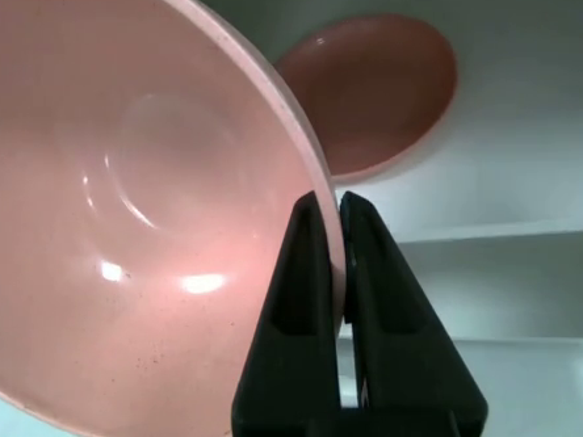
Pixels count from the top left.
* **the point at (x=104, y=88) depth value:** 5.6 inches
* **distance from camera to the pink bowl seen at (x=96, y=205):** 6.4 inches
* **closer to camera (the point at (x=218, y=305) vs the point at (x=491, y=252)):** The point at (x=218, y=305)
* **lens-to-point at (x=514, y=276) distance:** 18.9 inches
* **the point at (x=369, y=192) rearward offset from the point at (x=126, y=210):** 4.9 inches
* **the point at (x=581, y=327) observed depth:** 17.2 inches
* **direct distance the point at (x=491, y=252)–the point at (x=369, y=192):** 11.2 inches
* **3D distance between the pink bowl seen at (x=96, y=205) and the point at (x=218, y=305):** 2.4 inches
